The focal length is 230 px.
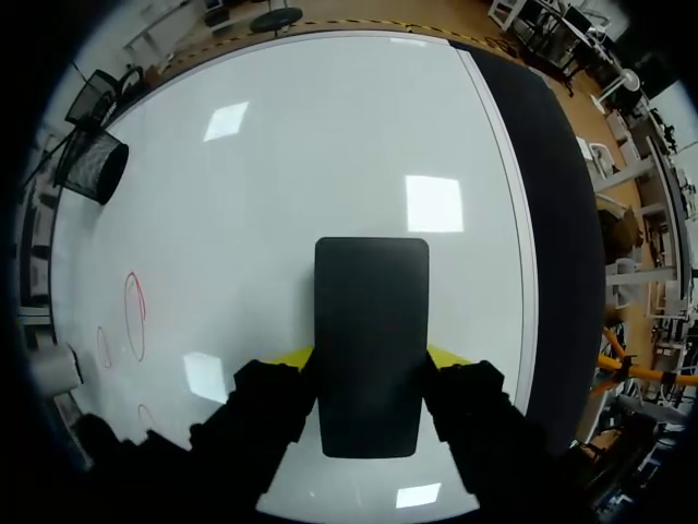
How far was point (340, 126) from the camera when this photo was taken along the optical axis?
0.474ft

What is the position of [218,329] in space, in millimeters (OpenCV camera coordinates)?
(-99, 45, 128)

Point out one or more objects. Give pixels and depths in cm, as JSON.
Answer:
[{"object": "eraser", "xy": [371, 344], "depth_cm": 9.0}]

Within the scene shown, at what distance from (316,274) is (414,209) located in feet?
0.26

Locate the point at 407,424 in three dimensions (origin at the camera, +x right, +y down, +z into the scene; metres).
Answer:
(0.020, 0.075, 0.086)

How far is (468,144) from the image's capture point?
148 mm

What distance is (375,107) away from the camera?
0.15 meters

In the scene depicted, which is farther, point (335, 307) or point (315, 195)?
point (315, 195)

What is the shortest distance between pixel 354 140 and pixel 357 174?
2.8cm

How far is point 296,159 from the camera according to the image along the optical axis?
141 mm

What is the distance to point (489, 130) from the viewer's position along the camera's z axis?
5.94 inches

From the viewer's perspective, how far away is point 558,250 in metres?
0.14

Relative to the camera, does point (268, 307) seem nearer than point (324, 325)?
No

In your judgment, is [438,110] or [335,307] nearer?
[335,307]

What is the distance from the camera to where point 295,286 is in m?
0.13

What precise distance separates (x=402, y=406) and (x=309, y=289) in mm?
84

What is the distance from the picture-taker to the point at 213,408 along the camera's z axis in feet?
0.40

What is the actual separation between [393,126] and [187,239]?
0.571ft
